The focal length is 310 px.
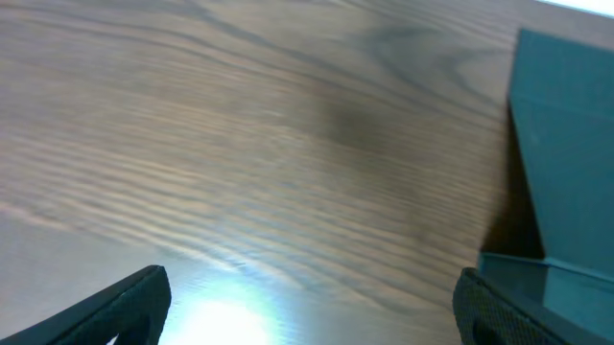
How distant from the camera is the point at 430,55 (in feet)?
1.062

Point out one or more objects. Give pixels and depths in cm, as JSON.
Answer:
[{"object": "container", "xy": [567, 152], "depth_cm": 28.0}]

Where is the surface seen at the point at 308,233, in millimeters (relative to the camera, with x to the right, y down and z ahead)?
(-1, 57, 293)

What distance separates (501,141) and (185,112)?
0.317 m

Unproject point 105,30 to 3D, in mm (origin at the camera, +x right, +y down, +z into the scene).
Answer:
(-212, -148, 319)

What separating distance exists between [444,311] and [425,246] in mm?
61

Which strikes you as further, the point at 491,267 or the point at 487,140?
the point at 487,140

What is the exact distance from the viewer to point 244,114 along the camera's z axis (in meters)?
0.309

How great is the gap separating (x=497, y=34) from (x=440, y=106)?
107 millimetres

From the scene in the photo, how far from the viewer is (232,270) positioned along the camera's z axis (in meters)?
0.286

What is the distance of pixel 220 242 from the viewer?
0.289m

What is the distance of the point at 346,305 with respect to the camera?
0.284 metres

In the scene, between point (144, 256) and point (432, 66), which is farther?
point (432, 66)

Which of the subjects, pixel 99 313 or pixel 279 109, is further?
pixel 279 109

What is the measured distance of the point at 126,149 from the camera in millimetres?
301

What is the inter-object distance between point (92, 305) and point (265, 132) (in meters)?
0.249

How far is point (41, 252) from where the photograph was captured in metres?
0.284

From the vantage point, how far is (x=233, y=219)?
293 mm
